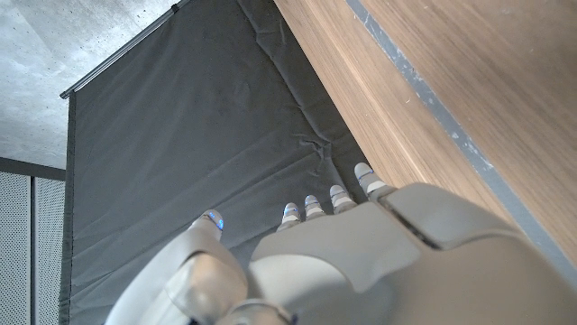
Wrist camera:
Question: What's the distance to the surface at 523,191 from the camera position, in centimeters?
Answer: 14.8 centimeters

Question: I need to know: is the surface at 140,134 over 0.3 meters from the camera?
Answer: yes

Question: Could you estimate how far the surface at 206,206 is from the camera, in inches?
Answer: 20.0 inches

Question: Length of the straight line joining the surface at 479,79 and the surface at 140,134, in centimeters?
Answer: 79.2 centimeters

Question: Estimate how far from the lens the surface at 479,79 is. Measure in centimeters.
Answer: 14.2 centimeters

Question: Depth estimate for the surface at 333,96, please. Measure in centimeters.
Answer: 48.3 centimeters

